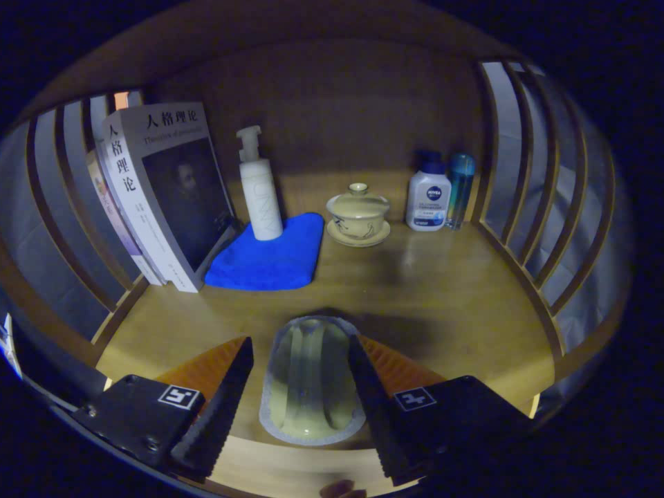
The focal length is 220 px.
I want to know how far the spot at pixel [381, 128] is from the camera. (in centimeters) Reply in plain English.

From where the picture was taken, the spot at pixel [381, 128] is about 25.9 centimeters away.

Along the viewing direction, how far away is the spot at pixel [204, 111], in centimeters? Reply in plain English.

From the lens, the spot at pixel [204, 111] is about 22.6 centimeters away.

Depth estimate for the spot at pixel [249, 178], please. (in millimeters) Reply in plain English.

Relative to the camera, the spot at pixel [249, 178] sits at a depth of 265 millimeters.

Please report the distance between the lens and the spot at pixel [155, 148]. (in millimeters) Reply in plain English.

In this image, the depth of the spot at pixel [155, 148] is roughly 151 millimeters.

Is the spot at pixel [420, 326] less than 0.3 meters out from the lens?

Yes.

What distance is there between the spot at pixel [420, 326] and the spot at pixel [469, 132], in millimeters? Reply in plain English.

The direct distance between the spot at pixel [420, 326] and the spot at pixel [469, 132] works out to 320 millimeters.

